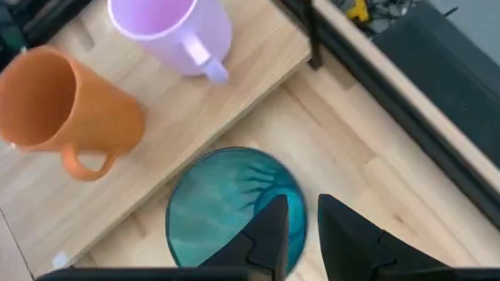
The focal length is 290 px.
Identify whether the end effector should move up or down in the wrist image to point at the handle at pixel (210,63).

Up

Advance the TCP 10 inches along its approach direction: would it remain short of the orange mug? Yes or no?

No

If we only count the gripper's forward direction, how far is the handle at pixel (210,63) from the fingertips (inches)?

~6.4 inches

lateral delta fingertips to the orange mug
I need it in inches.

Left: 9.2 inches

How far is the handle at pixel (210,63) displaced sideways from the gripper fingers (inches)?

Left: 2.7 inches

